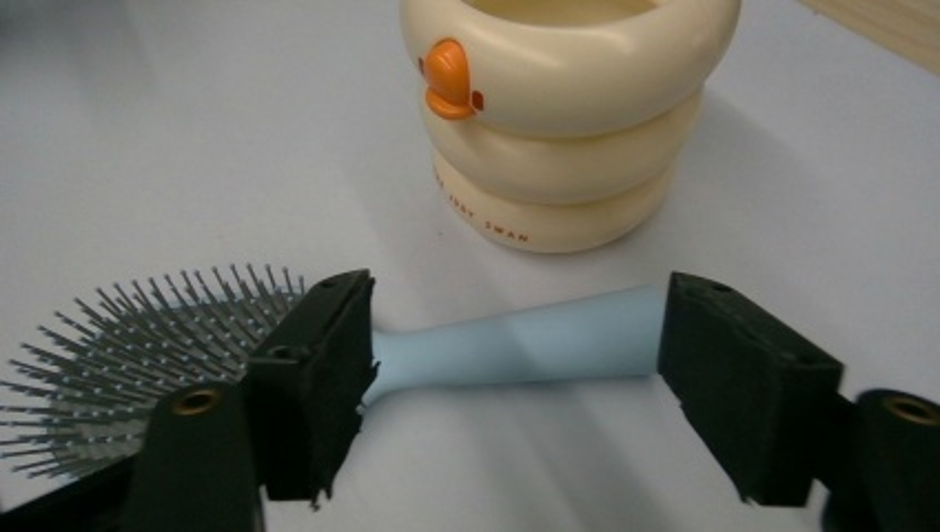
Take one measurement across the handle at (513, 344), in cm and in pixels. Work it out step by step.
Physical size: about 2.4 cm
Endpoints: (510, 313), (517, 382)
Size in the image = sqrt((517 - 510)^2 + (382 - 313)^2) = 69 px
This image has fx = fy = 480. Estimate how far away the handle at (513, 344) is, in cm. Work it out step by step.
Depth = focal length * physical size / size in the image = 480 * 2.4 / 69 = 16.7 cm
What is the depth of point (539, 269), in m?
0.20
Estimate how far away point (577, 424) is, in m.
0.17
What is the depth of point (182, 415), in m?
0.06
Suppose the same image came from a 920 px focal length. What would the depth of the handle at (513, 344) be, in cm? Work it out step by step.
Depth = focal length * physical size / size in the image = 920 * 2.4 / 69 = 32.0 cm
